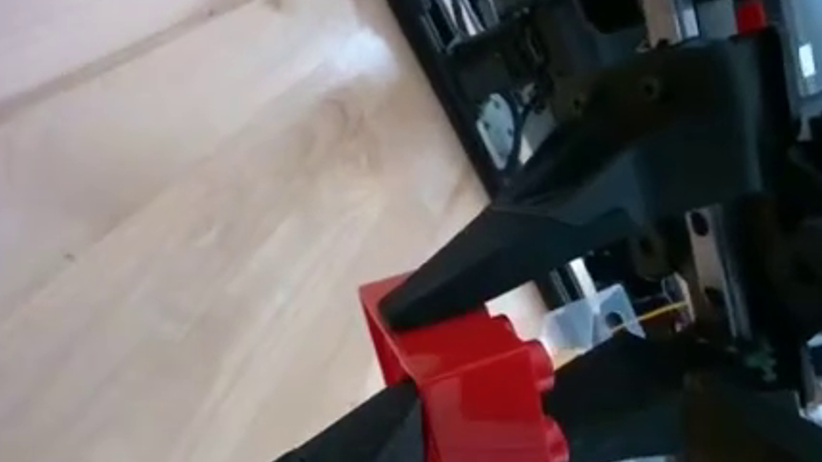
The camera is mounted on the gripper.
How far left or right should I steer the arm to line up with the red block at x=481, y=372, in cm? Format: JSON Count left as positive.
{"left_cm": 1.2}
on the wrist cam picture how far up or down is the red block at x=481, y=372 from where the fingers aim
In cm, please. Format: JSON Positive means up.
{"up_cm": 0.7}
